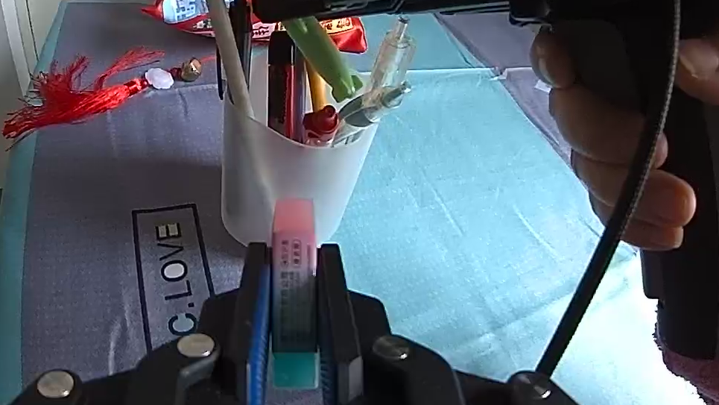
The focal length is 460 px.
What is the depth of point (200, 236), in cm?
25.6
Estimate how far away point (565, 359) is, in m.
0.221
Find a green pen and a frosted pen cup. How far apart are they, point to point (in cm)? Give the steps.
Green pen: pixel (315, 44), depth ≈ 18.6 cm
Frosted pen cup: pixel (265, 168), depth ≈ 20.5 cm
Difference across the image ≈ 5.7 cm
Depth difference = 20.5 - 18.6 = 1.9 cm
Total distance = sqrt(difference across the image^2 + depth difference^2) = sqrt(5.7^2 + 1.9^2) = 6.0 cm
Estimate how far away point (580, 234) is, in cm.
30.0
